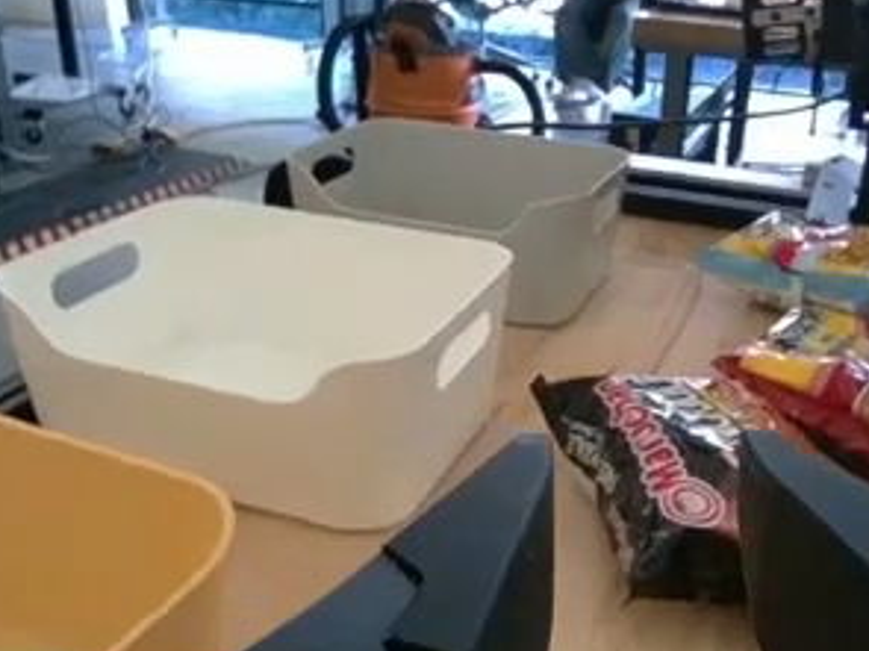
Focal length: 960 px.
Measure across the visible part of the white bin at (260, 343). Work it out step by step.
True size ≈ 20.5 cm
Edges: (6, 318), (489, 398)
Size in the image = √((489 − 6)² + (398 − 318)²) = 490 px
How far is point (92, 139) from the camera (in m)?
3.525
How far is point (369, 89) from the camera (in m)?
3.547
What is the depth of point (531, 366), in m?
0.532
